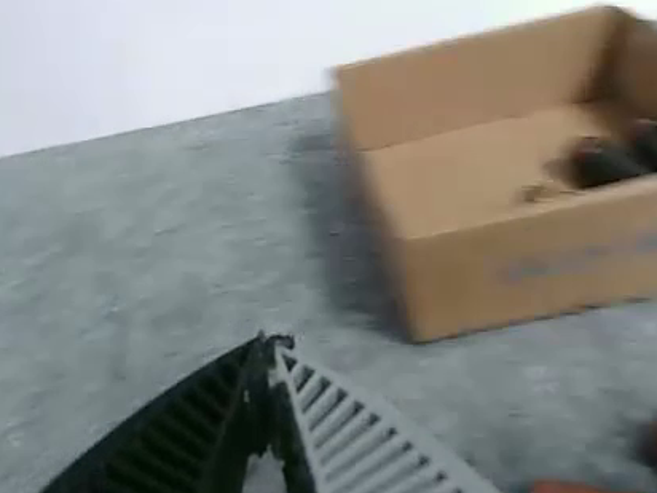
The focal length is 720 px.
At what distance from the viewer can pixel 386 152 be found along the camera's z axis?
38.1cm

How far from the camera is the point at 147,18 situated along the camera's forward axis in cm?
41.9

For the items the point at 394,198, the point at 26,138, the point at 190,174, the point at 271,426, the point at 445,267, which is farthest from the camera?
the point at 26,138

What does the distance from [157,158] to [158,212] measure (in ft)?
0.192

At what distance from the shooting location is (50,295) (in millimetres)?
334

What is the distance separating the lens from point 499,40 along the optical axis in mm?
362

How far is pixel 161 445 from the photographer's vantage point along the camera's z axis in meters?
0.100

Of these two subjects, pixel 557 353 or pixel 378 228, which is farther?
pixel 378 228

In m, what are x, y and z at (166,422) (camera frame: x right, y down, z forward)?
(-0.024, 0.026, 0.106)

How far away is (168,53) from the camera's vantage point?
433 mm

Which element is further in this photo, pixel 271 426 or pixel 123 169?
pixel 123 169

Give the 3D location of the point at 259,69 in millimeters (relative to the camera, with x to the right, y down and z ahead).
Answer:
(-43, -110, 445)

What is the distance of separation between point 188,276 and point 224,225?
0.126ft

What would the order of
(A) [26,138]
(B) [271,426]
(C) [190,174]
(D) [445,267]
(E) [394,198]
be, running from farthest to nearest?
(A) [26,138]
(C) [190,174]
(E) [394,198]
(D) [445,267]
(B) [271,426]

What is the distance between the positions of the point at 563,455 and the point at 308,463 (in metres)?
0.156

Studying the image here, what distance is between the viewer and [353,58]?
447 mm

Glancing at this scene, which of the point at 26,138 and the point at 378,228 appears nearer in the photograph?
the point at 378,228

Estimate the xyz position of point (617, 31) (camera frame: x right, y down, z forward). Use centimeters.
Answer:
(14.5, -10.8, 36.8)

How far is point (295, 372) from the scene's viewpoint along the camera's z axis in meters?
0.121

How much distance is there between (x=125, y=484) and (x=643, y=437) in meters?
0.187

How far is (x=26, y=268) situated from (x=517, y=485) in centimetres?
25.4

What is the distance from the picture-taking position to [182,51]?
43.4 cm

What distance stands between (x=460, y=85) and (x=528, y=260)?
14.6cm
